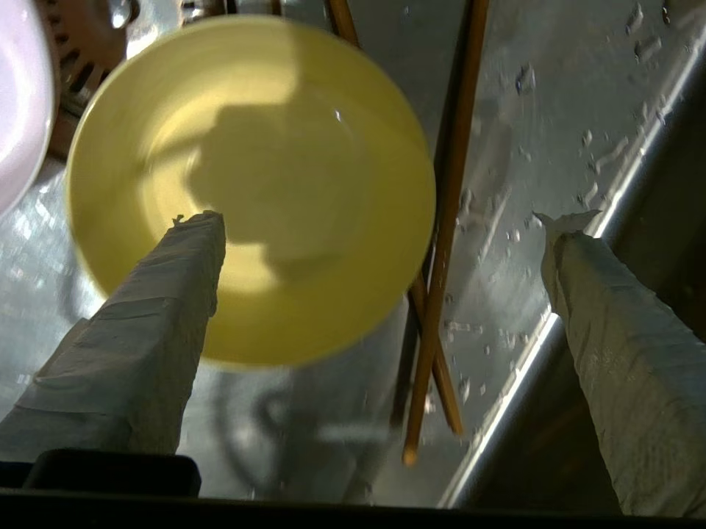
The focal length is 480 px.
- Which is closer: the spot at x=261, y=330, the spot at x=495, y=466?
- The spot at x=261, y=330.
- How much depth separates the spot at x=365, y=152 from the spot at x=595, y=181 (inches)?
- Roughly 1.7in.
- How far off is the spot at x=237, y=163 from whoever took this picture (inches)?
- Roughly 7.2in.
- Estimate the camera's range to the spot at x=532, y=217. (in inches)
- Roughly 9.0in.
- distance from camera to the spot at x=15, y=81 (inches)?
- Roughly 5.9in.
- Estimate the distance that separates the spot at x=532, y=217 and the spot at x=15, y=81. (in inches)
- Roughly 8.4in.
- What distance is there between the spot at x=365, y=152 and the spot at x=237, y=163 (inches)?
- Roughly 2.0in.
